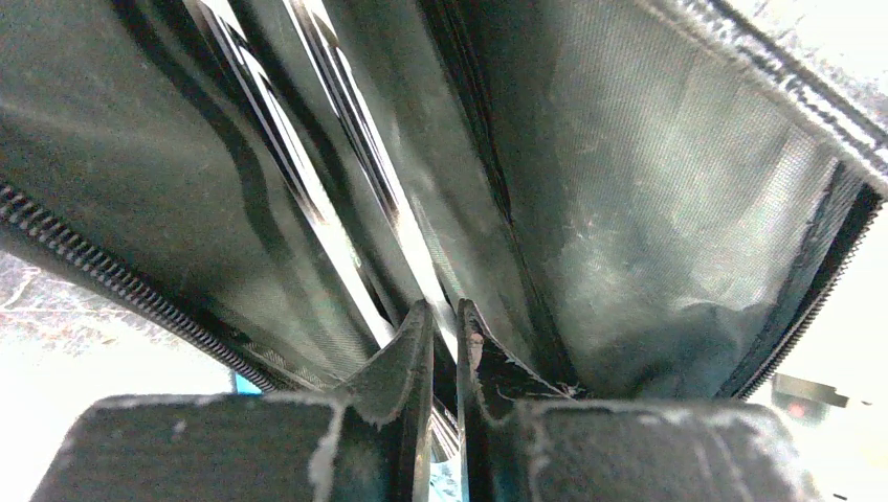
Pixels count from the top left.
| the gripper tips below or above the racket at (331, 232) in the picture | Below. |
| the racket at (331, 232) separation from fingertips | 4.8 centimetres. |
